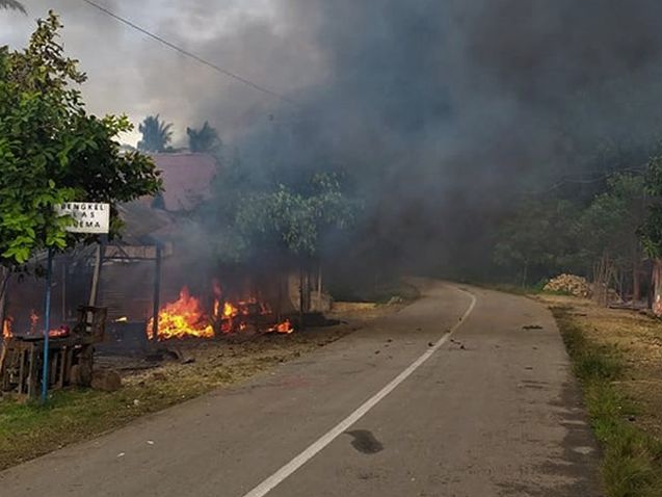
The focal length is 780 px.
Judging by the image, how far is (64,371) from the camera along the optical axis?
10752mm

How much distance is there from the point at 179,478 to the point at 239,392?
4.33 metres

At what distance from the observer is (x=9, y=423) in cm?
860

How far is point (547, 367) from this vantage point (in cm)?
1269

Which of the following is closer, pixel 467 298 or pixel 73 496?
pixel 73 496

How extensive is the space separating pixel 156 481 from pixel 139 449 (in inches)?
47.7

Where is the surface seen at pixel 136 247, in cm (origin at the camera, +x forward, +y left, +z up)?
(1993, 493, 2)

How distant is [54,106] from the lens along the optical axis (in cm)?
920

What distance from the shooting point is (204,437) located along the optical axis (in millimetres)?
7662

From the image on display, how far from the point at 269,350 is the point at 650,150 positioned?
1012 centimetres

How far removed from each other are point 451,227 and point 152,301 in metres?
24.6

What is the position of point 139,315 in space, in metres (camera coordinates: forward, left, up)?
(22.56, 5.48, -1.91)

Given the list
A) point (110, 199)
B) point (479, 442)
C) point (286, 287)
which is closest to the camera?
point (479, 442)

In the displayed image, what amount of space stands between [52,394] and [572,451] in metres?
6.56

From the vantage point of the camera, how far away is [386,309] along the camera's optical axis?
28232 mm

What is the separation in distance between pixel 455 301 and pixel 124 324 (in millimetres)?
16230

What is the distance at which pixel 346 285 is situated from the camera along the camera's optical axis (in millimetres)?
36878

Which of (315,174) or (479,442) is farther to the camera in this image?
(315,174)

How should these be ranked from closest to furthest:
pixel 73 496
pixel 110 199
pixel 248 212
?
pixel 73 496 → pixel 110 199 → pixel 248 212

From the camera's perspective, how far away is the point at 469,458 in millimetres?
6769

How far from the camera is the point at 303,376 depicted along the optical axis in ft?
38.6

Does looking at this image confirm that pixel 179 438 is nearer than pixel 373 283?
Yes

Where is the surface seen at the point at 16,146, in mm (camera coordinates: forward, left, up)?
(8671, 3494, 1140)
